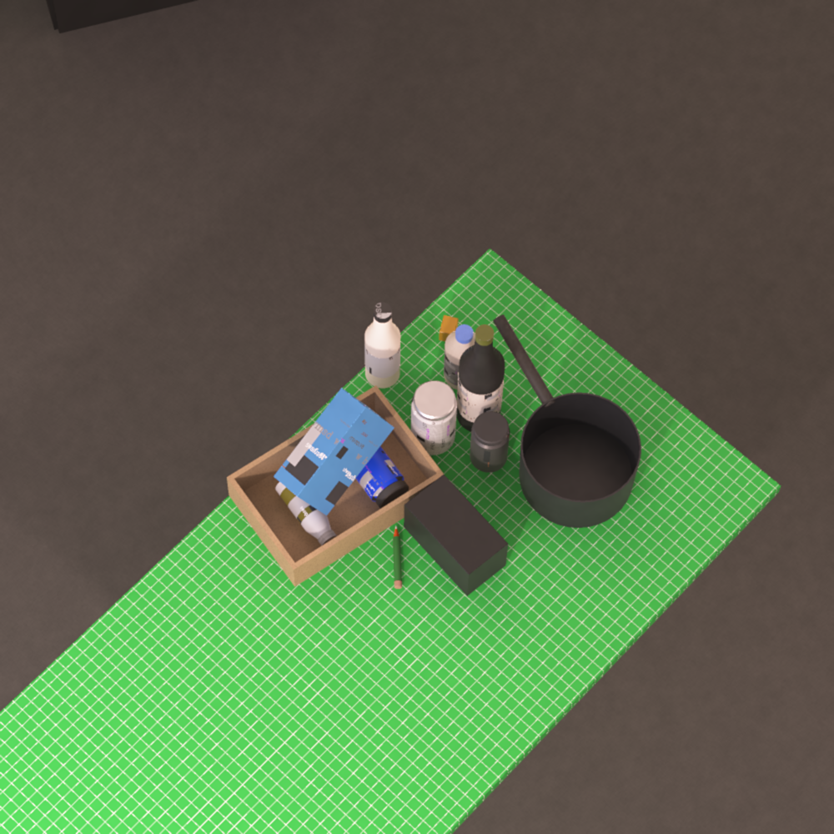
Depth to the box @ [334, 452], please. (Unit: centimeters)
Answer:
423
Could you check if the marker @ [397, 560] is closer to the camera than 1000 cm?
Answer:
Yes.
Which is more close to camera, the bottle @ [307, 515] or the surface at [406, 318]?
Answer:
bottle @ [307, 515]
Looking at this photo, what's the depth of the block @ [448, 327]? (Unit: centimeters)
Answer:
450
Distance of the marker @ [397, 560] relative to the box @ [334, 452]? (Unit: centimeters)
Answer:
23
